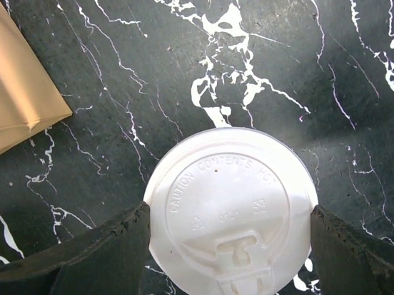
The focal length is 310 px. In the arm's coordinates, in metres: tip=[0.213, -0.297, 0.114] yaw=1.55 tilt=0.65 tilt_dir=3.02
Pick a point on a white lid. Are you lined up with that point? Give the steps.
White lid: at (229, 211)
Going straight down, the gripper lands at: (229, 210)
Error right in the picture: about -0.001 m
Error up in the picture: about 0.001 m
Picture right, in the arm's axes = (cos(yaw), sin(yaw)) = (cos(1.55), sin(1.55)) = (0.021, 1.000)
Picture up, in the arm's axes = (-sin(yaw), cos(yaw)) = (-1.000, 0.021)
Move = error right * picture right + error up * picture up = -0.001 * (0.021, 1.000) + 0.001 * (-1.000, 0.021) = (-0.001, -0.001) m
Target = tip + move = (0.213, -0.297) + (-0.001, -0.001) = (0.212, -0.298) m
Length of the move = sqrt((-0.001)^2 + (-0.001)^2) = 0.001 m
Lined up (within 0.02 m)? 0.001 < 0.02, so yes
